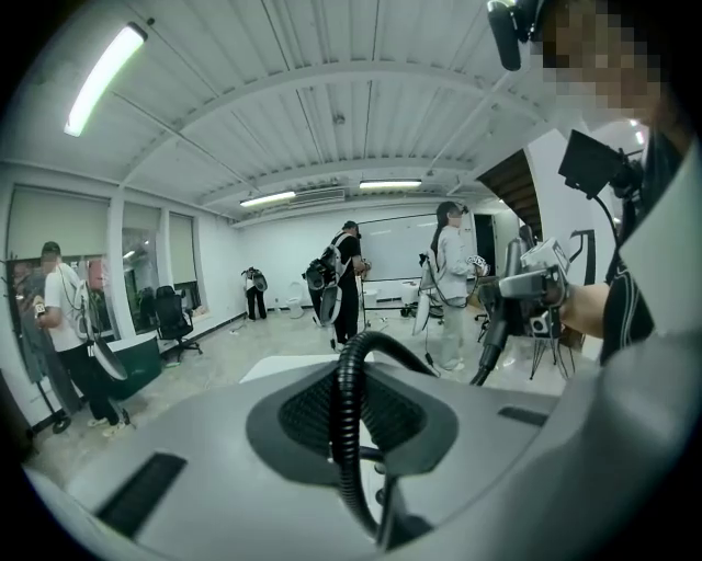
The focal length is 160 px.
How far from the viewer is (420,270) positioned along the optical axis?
2.118m

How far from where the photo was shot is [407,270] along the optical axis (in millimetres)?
2165

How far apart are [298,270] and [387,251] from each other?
2.362m

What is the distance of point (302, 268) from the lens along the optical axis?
381.6 cm

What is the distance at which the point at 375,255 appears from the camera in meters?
2.254

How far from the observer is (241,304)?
3682 millimetres

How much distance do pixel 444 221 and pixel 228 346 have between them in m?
3.197

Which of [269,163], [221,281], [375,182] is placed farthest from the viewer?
[221,281]

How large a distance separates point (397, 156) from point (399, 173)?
1.834ft

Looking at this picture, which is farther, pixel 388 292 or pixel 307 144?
pixel 388 292

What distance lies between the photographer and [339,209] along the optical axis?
367.3 cm

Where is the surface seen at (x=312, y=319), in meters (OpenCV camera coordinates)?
(-0.729, 0.796, 3.214)

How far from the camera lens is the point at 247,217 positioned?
366.0cm

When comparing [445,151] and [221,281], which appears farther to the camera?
[221,281]

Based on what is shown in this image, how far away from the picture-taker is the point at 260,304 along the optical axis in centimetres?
337.2

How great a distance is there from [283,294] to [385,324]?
2579 millimetres

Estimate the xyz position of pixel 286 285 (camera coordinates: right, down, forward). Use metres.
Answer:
(-1.495, 0.138, 3.864)
